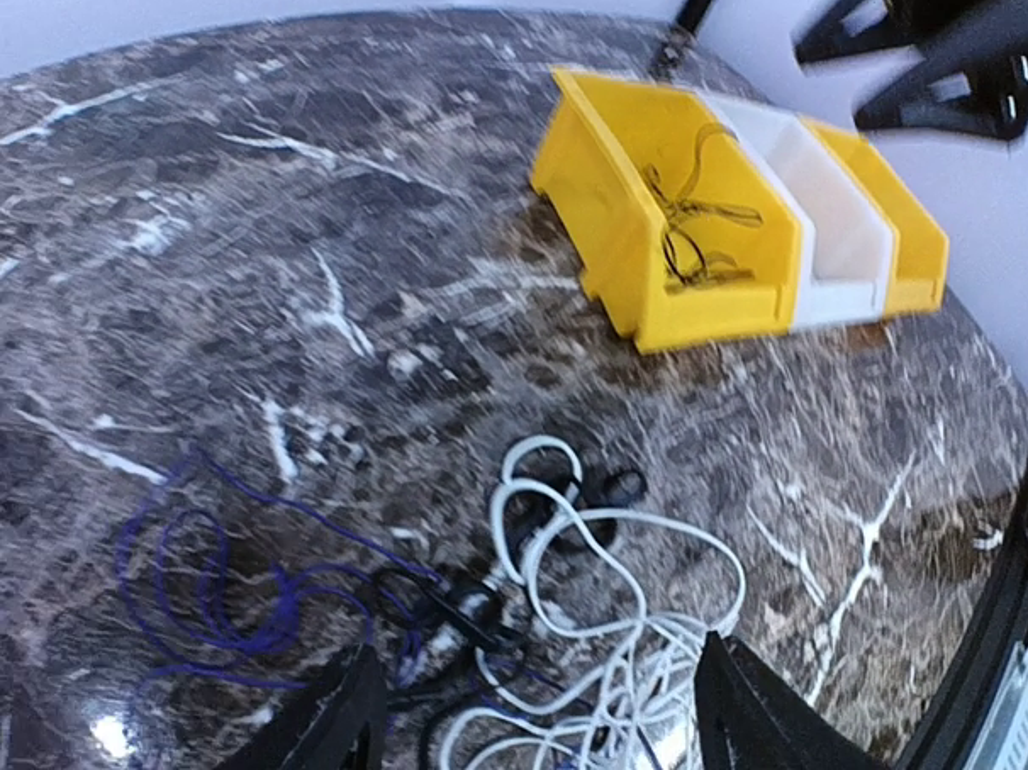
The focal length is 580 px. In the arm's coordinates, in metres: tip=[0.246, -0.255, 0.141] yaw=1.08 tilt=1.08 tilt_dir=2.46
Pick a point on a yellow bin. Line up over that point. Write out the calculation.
Yellow bin: pixel (647, 124)
Going straight down, the gripper lands at: (426, 703)
Offset right in the picture ≈ 0.108 m
Offset up in the picture ≈ 0.348 m
Picture right, in the arm's axes = (cos(yaw), sin(yaw)) = (cos(1.08), sin(1.08)) = (0.471, 0.882)
Picture up, in the arm's axes = (-sin(yaw), cos(yaw)) = (-0.882, 0.471)
Move = offset right × picture right + offset up × picture up = 0.108 × (0.471, 0.882) + 0.348 × (-0.882, 0.471) = (-0.256, 0.259) m
Goal = tip + move = (0.246, -0.255) + (-0.256, 0.259) = (-0.010, 0.004) m
Length of the move = √((-0.256)² + 0.259²) = 0.364 m
Lined up before moving (within 0.02 m)? 0.364 ≥ 0.02, so no
